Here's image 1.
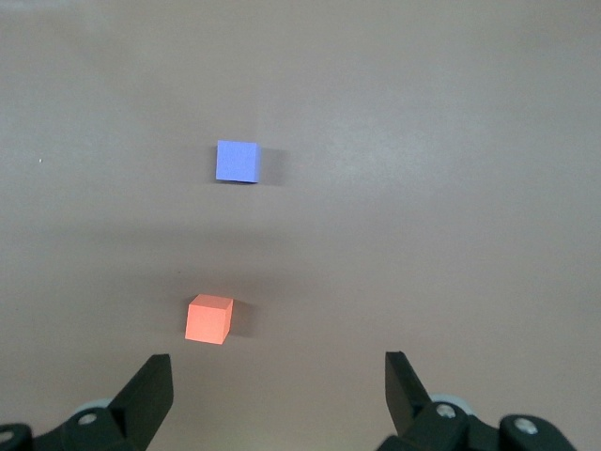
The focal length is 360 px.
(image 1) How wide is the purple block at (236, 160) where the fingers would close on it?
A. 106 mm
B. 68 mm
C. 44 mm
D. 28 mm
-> B
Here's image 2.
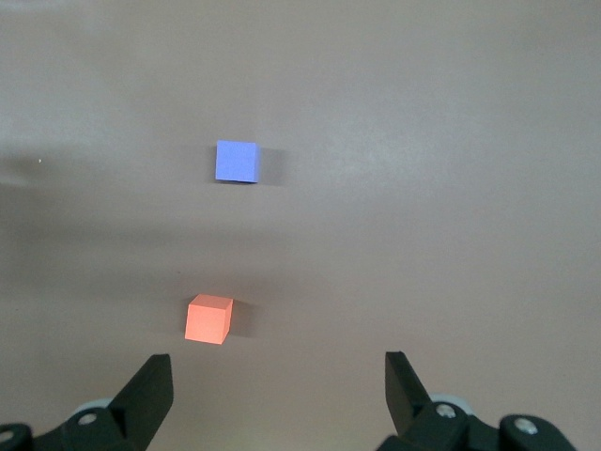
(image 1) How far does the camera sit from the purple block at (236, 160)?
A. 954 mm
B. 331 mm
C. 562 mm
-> C
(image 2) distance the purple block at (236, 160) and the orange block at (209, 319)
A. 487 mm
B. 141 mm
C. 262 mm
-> C
